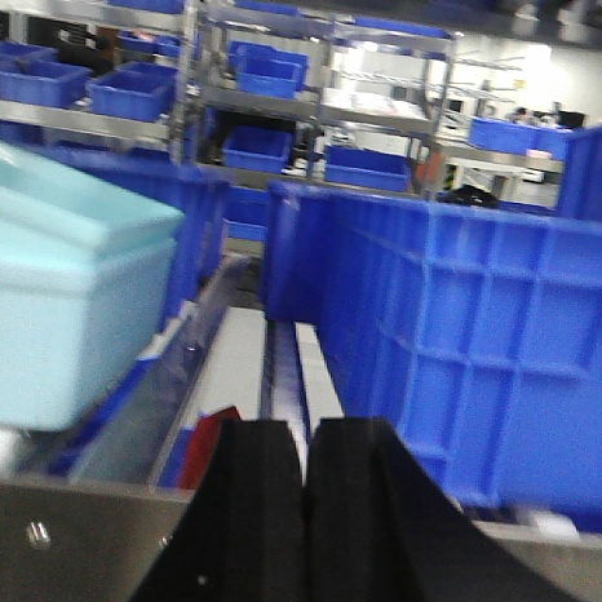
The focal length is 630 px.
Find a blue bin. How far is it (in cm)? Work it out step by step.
Pixel: (507, 349)
Edges: (473, 504), (510, 214)
Apparent size = sqrt((510 - 473)^2 + (504 - 214)^2) = 292 px
Physical size: about 16.1 cm
Depth = focal length * physical size / apparent size = 630 * 16.1 / 292 = 34.7 cm
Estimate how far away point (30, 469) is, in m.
0.357
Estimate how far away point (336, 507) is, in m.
0.089
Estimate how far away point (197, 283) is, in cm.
81.0
